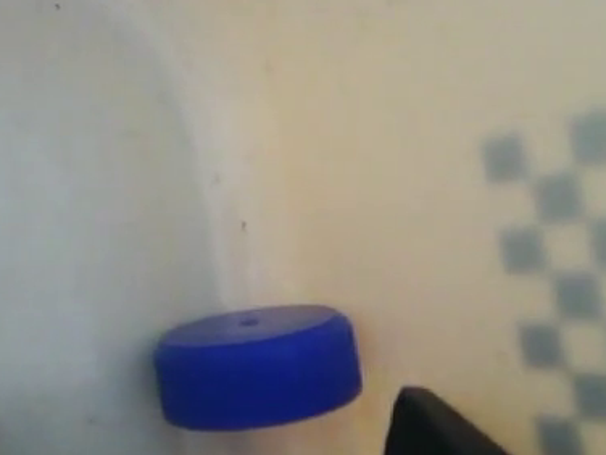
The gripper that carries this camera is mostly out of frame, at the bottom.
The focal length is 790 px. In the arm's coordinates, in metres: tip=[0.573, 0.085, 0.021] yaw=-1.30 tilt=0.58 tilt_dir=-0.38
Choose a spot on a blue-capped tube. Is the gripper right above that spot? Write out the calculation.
Blue-capped tube: pixel (258, 367)
Going straight down, the gripper lands at: (160, 427)
Gap right in the picture ~ 0.005 m
Gap up in the picture ~ 0.012 m
Picture right, in the arm's axes = (cos(yaw), sin(yaw)) = (cos(-1.30), sin(-1.30)) = (0.267, -0.964)
Picture up, in the arm's axes = (-sin(yaw), cos(yaw)) = (0.964, 0.267)
Move = gap right * picture right + gap up * picture up = 0.005 * (0.267, -0.964) + 0.012 * (0.964, 0.267) = (0.013, -0.002) m
New position = tip + move = (0.573, 0.085) + (0.013, -0.002) = (0.586, 0.083) m
Length of the move = sqrt(0.013**2 + (-0.002)**2) = 0.013 m
Lined up (within 0.02 m)? 0.013 < 0.02, so yes
